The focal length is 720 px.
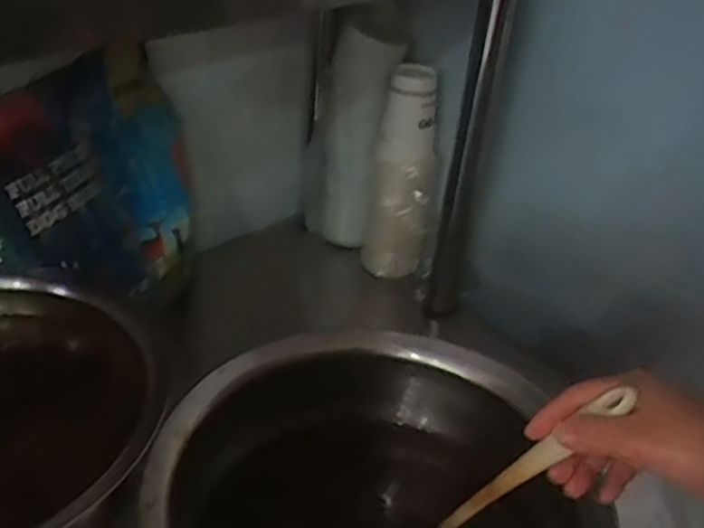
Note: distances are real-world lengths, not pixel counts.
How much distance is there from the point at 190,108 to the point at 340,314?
341 mm

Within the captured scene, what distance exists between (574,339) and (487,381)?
408 mm

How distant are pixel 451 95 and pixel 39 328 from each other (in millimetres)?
477

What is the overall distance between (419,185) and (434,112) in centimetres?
9.4

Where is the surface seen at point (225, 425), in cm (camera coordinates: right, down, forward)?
(-10.5, 13.5, 60.5)

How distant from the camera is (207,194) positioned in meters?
1.032

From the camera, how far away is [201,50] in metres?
0.903

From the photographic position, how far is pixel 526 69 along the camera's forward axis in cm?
73.4

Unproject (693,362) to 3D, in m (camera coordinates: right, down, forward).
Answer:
(0.588, 0.169, 1.246)

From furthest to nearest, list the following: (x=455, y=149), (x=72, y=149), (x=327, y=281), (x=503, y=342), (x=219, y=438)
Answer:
1. (x=327, y=281)
2. (x=503, y=342)
3. (x=455, y=149)
4. (x=72, y=149)
5. (x=219, y=438)

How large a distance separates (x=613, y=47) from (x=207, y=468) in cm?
43.8

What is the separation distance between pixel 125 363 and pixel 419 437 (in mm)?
272

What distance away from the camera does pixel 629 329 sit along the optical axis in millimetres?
993

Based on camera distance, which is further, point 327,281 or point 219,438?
point 327,281

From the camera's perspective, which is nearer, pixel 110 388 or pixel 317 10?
pixel 110 388

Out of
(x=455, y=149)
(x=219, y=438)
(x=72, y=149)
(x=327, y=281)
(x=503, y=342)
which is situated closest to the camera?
(x=219, y=438)

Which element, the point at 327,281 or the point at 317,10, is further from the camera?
the point at 327,281

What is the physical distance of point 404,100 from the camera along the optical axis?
843 mm

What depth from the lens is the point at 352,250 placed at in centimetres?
97.2

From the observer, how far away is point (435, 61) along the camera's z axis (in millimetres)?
808

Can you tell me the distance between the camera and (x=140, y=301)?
0.742 meters

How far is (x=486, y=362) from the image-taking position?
0.604m

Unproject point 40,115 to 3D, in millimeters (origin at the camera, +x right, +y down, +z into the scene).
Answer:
(-279, -133, 648)
